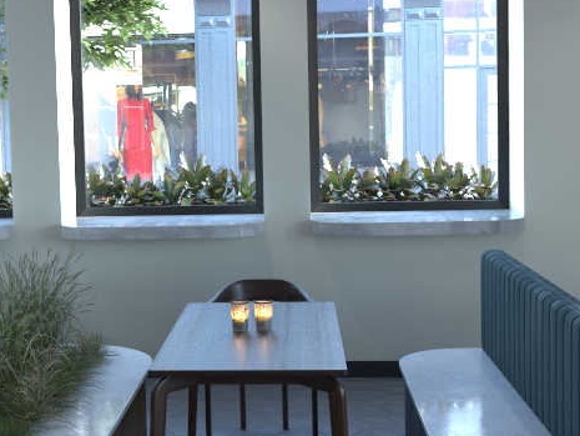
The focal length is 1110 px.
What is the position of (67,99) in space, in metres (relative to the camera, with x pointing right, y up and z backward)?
(-1.48, 0.79, -7.25)

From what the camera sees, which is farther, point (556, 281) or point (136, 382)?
point (556, 281)

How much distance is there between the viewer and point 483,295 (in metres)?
5.61

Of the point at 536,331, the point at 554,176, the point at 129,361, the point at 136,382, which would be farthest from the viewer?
the point at 554,176

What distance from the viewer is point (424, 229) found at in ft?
21.9

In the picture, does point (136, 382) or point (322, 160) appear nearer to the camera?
point (136, 382)

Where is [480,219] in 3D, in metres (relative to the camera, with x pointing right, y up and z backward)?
(1.13, -0.01, -6.76)

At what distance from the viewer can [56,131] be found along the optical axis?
6939mm

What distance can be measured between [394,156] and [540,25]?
49.3 inches

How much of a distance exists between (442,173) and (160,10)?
85.2 inches

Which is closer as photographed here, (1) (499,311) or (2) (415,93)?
(1) (499,311)

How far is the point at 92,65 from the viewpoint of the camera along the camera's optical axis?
291 inches

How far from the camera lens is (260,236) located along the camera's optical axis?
6988 mm

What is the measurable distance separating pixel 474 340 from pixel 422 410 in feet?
8.49

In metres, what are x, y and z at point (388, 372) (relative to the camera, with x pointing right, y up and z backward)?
(0.61, -0.97, -7.04)

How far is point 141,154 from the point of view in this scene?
7447mm

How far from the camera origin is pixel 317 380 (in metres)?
3.98

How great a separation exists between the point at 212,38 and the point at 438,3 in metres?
1.49

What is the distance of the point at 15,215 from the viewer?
6.99m

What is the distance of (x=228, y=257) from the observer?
700cm

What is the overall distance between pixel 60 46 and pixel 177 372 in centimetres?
372

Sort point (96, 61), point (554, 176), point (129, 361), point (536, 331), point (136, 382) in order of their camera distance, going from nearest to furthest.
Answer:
point (536, 331)
point (136, 382)
point (129, 361)
point (554, 176)
point (96, 61)

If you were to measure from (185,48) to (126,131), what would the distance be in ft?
2.26
